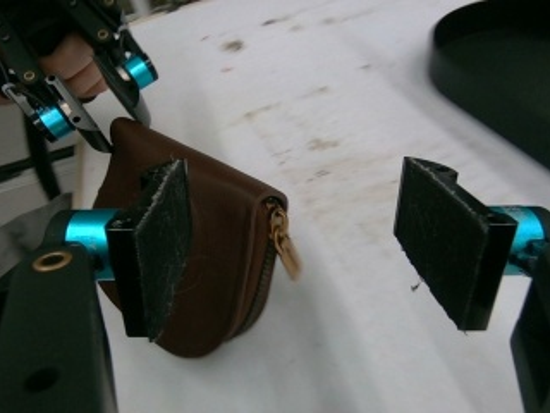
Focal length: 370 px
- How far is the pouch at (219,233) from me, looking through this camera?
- approx. 6.1 inches
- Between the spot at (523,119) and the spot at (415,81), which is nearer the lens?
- the spot at (523,119)
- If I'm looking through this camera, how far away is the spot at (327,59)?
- approx. 14.1 inches
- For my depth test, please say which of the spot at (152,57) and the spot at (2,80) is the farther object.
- the spot at (152,57)
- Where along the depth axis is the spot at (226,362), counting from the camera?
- approx. 6.7 inches
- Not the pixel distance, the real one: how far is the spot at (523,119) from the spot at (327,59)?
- approx. 7.4 inches
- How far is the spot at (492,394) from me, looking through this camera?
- approx. 5.8 inches
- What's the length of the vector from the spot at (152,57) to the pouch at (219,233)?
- approx. 13.6 inches
